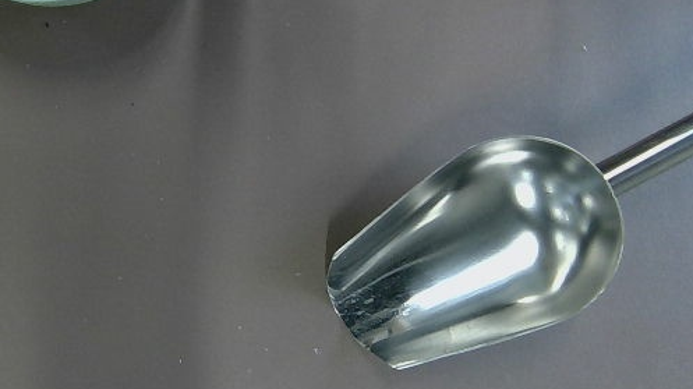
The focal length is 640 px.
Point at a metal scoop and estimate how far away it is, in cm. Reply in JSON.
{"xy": [502, 243], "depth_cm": 32.2}
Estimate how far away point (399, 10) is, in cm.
36.0
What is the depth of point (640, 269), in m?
0.355
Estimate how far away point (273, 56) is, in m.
0.359
